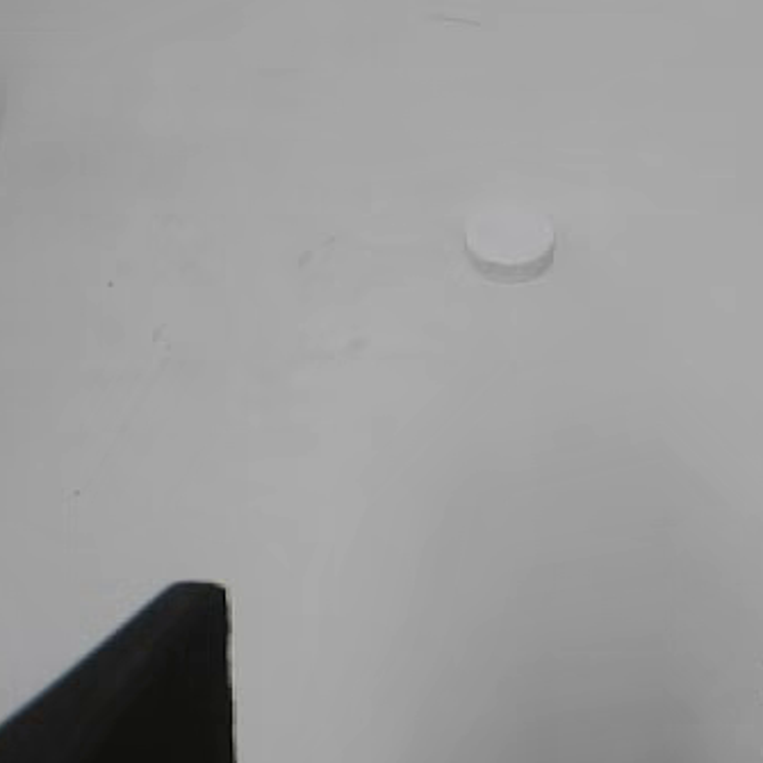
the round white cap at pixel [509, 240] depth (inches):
19
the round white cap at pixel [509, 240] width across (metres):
0.04
